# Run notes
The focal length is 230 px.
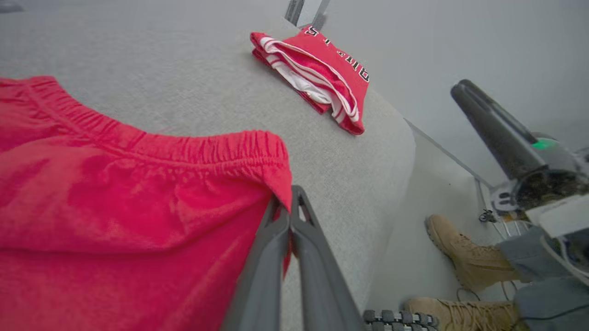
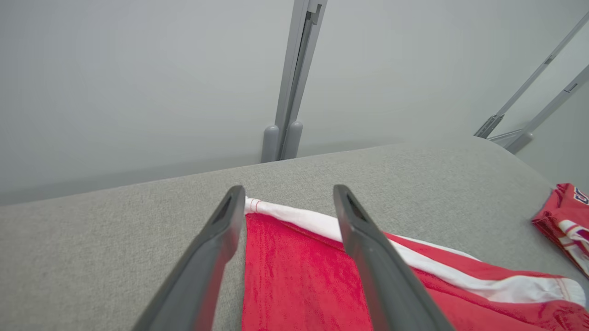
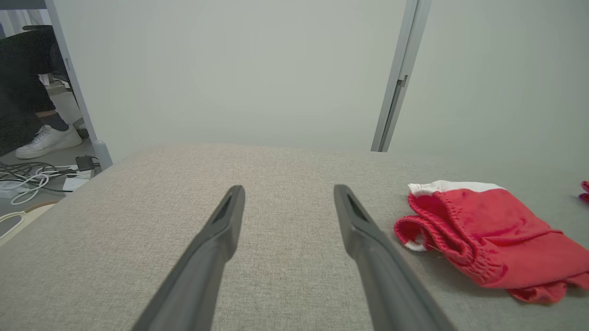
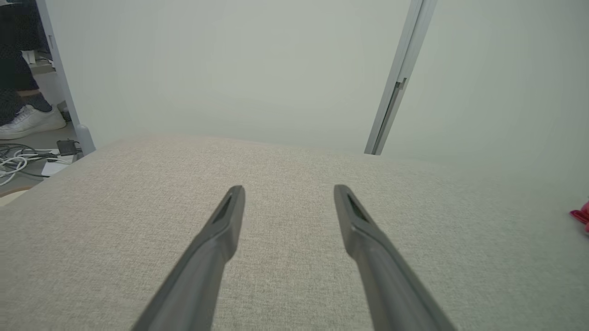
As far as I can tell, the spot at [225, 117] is 701 millimetres from the camera.
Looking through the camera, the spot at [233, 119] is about 704 millimetres away.
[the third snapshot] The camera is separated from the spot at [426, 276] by 215 millimetres.
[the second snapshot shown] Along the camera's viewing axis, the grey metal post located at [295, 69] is 474 millimetres out.
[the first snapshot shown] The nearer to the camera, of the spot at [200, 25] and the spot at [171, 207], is the spot at [171, 207].
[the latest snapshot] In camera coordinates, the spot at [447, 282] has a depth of 214 millimetres.
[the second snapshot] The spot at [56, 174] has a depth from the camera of 409 millimetres.
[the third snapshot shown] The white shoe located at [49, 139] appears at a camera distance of 1131 millimetres.
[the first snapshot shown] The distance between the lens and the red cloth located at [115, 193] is 136 millimetres.
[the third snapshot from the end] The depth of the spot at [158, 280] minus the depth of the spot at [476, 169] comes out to -251 millimetres.
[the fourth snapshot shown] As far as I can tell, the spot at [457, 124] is 721 millimetres from the camera.
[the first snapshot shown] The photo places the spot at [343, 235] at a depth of 239 millimetres.
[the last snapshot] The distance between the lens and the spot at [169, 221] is 245 millimetres.
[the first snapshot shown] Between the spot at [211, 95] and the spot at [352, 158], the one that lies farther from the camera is the spot at [352, 158].
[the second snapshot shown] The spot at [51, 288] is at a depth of 165 millimetres.
